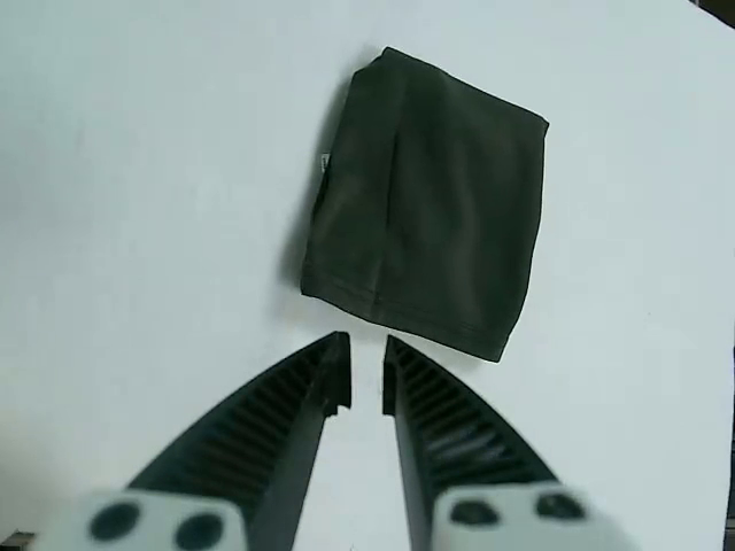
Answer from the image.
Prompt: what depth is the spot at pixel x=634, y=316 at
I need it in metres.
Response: 0.403 metres

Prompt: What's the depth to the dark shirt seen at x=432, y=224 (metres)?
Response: 0.320 metres

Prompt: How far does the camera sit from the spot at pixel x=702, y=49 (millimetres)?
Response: 465 millimetres

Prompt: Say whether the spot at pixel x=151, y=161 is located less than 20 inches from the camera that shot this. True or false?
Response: true

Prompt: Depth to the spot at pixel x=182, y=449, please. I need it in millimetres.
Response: 91 millimetres

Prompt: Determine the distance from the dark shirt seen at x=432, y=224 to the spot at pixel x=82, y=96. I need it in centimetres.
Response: 20.5 centimetres

